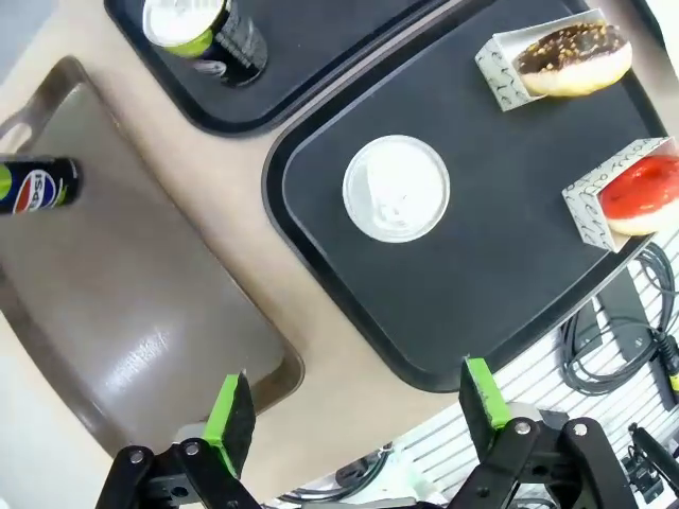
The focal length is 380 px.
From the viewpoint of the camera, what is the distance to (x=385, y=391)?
33.9cm

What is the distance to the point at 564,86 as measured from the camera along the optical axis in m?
0.196

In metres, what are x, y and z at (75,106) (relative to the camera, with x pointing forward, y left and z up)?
(0.283, 0.266, 0.164)

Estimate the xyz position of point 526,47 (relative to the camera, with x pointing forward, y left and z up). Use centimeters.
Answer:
(22.0, -12.9, 16.3)

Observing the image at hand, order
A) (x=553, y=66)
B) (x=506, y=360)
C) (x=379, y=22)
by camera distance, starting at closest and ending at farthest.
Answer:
(x=553, y=66) → (x=379, y=22) → (x=506, y=360)

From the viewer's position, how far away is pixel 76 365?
35.2 cm

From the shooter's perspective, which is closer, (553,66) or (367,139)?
(553,66)

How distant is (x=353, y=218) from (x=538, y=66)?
18.1 centimetres

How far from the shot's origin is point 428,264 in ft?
1.012

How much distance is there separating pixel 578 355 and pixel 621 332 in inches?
3.33

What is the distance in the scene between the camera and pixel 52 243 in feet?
1.041

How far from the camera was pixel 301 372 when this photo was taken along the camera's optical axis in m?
0.315

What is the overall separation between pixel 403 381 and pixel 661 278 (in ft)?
1.501

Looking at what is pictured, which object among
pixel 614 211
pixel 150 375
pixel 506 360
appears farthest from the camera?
pixel 150 375

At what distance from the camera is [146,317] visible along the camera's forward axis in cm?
33.0

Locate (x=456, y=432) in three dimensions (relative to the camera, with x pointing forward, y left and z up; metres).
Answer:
(0.514, -0.161, -0.231)

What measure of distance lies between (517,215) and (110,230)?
0.364 meters

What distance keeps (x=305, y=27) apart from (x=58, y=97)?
0.847ft

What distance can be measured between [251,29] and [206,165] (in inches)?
4.80

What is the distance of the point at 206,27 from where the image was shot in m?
0.165

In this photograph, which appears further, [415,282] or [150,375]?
[150,375]

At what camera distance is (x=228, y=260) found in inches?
12.41

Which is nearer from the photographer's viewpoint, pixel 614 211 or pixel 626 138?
pixel 614 211
